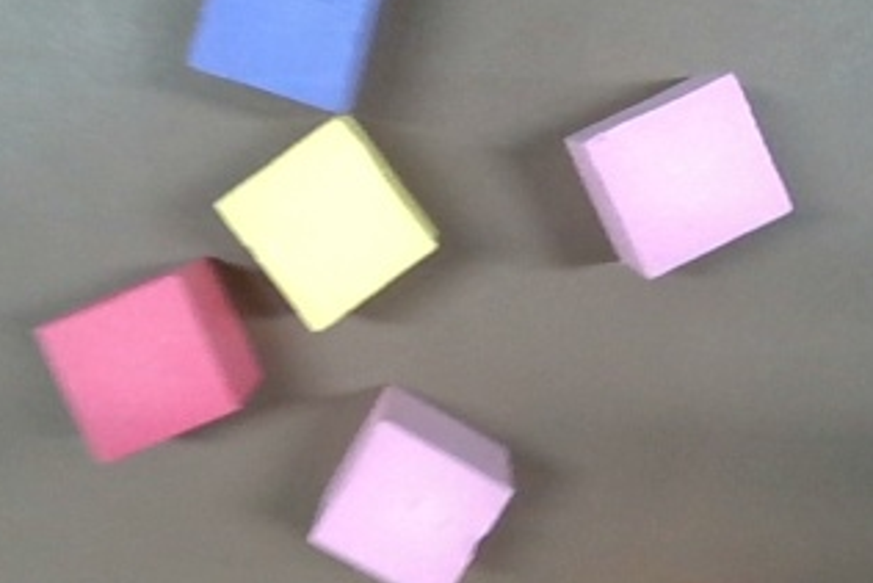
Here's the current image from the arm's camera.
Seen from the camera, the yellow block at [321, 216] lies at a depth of 0.41 meters.
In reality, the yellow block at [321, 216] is 0.06 meters wide.
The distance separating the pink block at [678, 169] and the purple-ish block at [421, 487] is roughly 0.16 meters.
